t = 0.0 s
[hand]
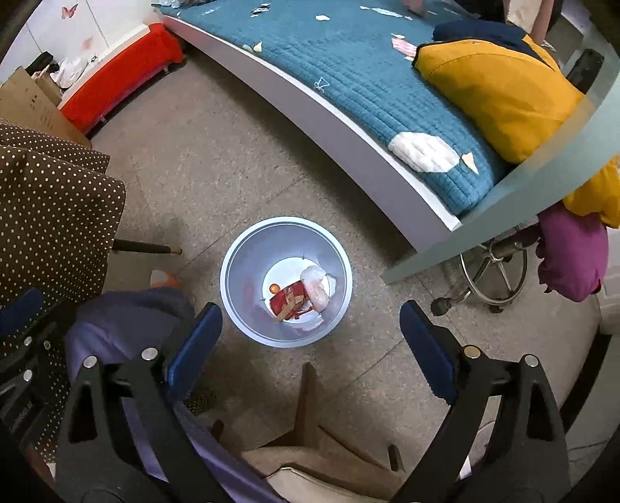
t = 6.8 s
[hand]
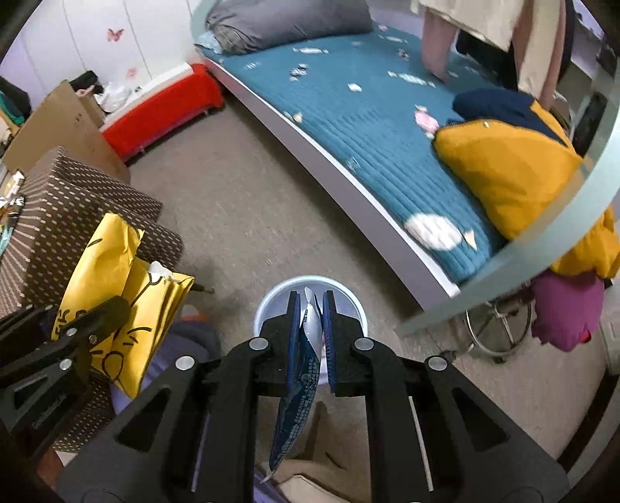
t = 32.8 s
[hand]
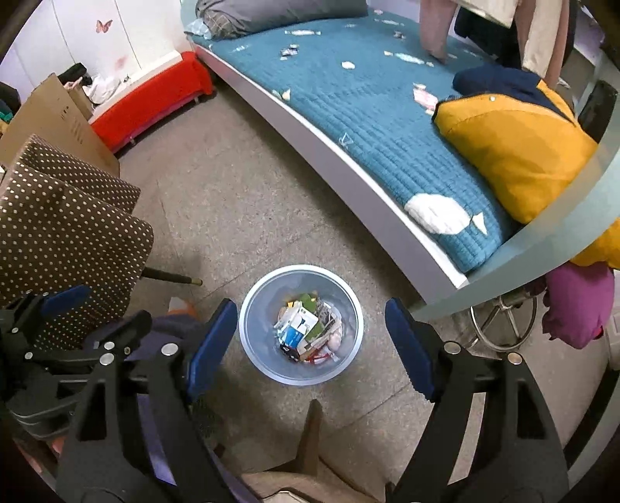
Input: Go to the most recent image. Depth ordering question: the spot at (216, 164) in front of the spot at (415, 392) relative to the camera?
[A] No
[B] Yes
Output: [A] No
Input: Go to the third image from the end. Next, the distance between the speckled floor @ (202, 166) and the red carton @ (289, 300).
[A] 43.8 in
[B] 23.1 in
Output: [B] 23.1 in
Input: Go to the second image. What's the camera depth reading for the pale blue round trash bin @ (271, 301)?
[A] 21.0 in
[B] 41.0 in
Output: [A] 21.0 in
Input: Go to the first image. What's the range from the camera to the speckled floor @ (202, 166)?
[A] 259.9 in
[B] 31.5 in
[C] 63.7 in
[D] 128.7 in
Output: [B] 31.5 in
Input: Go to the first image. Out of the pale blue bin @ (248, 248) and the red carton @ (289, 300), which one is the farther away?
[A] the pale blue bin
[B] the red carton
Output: [B] the red carton
